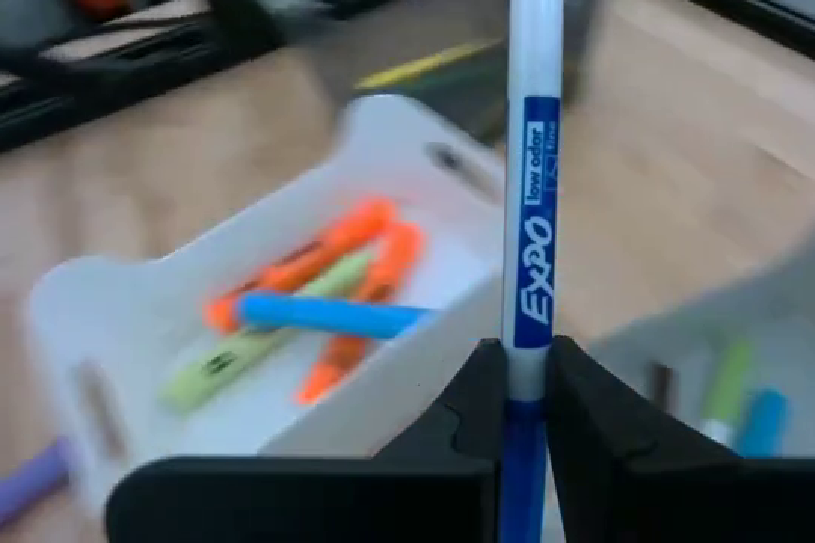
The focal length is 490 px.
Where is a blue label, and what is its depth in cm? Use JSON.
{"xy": [544, 106], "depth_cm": 8.8}
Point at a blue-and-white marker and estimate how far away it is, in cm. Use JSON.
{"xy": [525, 306], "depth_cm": 9.0}
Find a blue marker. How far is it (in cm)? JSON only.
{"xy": [758, 444], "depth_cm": 20.5}
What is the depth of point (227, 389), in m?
0.252
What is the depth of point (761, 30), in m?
0.403
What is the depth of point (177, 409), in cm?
24.3
